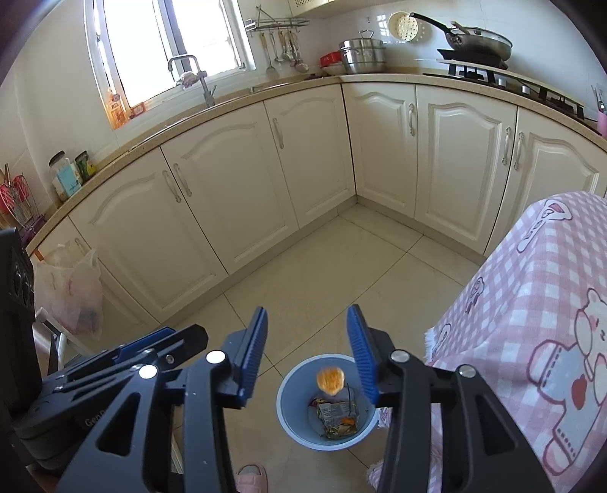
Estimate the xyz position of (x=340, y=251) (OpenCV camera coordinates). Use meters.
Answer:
(0.169, -0.013, 1.156)

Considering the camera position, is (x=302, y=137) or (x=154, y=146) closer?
(x=154, y=146)

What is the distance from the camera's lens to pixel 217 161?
2.559ft

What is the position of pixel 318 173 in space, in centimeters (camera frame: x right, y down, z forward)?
(6.4, -39.8, 111.8)

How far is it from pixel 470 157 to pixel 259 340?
936 millimetres

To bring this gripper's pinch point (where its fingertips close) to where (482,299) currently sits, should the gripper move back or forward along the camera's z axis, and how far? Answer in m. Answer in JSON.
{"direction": "forward", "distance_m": 0.092}

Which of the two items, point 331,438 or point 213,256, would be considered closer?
point 331,438

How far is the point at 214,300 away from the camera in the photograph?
3.540ft

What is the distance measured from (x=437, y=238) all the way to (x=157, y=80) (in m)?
1.802

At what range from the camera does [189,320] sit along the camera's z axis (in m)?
1.019

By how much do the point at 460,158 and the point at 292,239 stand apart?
2.937 feet

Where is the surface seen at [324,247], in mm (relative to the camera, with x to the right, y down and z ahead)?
(95, -33, 1197)

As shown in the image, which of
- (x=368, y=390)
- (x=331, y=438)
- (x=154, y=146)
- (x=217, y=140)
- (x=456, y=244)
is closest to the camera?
(x=368, y=390)

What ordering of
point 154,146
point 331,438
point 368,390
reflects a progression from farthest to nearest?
point 154,146
point 331,438
point 368,390

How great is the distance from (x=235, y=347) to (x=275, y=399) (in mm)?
784

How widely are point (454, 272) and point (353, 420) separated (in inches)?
30.05

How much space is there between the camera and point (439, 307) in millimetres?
820

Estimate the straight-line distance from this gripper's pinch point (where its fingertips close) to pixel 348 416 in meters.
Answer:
0.644

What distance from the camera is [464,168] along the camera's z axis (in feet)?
2.323

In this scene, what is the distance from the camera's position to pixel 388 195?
3.801 feet

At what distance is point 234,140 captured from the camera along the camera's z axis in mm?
779

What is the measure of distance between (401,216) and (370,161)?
0.336 meters

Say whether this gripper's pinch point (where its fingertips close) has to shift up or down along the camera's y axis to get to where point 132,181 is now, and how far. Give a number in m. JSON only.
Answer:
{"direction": "up", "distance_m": 0.283}

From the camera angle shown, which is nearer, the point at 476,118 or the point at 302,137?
the point at 476,118

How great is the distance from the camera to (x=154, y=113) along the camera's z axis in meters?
0.914

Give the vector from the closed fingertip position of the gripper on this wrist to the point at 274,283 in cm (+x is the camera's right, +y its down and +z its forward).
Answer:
(-14.9, 10.1, 96.2)

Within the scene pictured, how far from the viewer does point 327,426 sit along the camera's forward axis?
0.561m
